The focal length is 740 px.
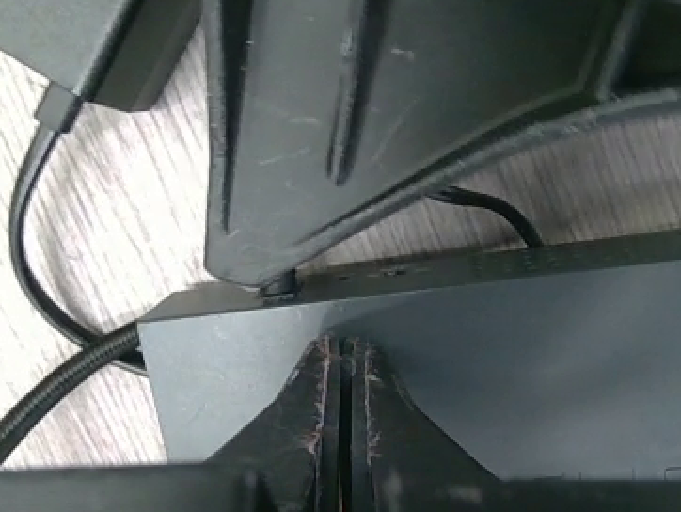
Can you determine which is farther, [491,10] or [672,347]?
[672,347]

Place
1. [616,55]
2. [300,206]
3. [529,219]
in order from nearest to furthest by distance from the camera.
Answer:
[616,55] < [300,206] < [529,219]

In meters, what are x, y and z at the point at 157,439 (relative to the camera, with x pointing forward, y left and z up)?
(0.187, 0.047, -0.047)

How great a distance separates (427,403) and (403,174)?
0.159ft

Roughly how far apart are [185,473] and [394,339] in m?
0.11

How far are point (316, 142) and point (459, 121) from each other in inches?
0.99

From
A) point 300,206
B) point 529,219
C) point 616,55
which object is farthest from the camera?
point 529,219

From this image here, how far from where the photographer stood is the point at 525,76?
0.11m

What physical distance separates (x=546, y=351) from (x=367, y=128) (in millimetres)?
56

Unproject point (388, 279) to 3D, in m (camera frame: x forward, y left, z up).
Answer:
(0.155, -0.010, -0.005)

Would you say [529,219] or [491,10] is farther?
[529,219]

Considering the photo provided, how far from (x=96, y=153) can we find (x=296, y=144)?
7.0 centimetres

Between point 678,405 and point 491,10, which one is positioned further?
point 678,405

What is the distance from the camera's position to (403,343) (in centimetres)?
14.4

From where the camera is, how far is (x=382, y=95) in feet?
0.39

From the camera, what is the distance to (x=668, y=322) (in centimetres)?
13.7

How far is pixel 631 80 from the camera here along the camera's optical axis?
0.335 feet

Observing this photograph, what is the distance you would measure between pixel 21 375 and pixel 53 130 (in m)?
0.07

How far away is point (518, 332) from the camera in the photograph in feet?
0.46

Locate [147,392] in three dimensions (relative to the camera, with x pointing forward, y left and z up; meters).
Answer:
(0.186, 0.048, -0.034)

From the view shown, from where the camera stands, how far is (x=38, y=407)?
0.591ft

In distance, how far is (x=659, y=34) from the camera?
0.319 feet

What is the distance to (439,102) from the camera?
0.379 feet
